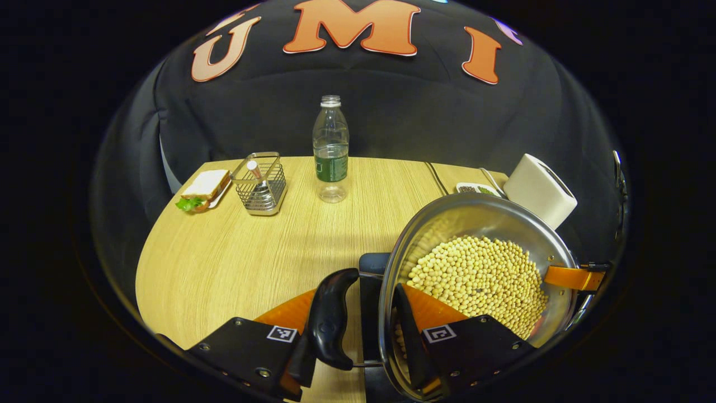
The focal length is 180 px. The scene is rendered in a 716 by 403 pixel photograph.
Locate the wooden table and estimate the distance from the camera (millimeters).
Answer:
(235, 257), 225 millimeters

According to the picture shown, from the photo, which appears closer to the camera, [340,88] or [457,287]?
[457,287]

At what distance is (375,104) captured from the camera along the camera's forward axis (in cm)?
41.1

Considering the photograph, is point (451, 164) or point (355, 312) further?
point (451, 164)

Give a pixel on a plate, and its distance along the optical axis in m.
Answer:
[220, 196], 0.314 m

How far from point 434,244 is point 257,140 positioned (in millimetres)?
552

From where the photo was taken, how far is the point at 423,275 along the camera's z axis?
0.526ft

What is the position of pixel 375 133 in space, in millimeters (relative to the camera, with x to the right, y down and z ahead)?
(50, -233, 481)

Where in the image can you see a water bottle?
(331, 148)

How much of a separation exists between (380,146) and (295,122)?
0.868 ft

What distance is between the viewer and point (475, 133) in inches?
18.61

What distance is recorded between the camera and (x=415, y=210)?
0.336 metres

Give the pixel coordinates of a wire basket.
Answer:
(260,183)

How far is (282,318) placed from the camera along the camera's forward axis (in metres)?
0.079

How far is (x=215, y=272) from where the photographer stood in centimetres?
19.7

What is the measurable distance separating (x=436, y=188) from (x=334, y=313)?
0.393 meters

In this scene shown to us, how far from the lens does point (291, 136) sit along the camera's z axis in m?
0.472

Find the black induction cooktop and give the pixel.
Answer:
(371, 267)

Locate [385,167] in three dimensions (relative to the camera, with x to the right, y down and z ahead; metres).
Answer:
(0.071, -0.108, 0.450)

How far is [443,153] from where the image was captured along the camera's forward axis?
20.85 inches

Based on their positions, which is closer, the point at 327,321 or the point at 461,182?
the point at 327,321

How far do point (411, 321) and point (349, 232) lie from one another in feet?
0.703

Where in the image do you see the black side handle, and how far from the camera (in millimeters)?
(330,319), 82 millimeters
